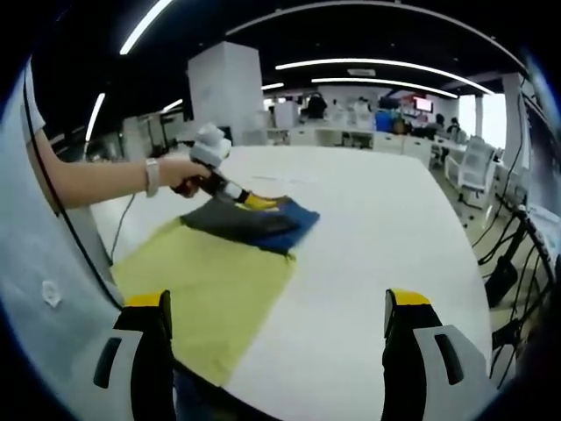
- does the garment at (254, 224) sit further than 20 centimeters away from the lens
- yes
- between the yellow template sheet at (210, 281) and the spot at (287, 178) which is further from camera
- Comparing the spot at (287, 178) and the yellow template sheet at (210, 281), the more distant object is the spot at (287, 178).
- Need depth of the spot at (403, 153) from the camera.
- The spot at (403, 153) lies at roughly 182.8 centimeters from the camera.
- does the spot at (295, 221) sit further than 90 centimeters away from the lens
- no
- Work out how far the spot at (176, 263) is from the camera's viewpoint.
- The spot at (176, 263) has a depth from the camera of 32.4 centimeters.
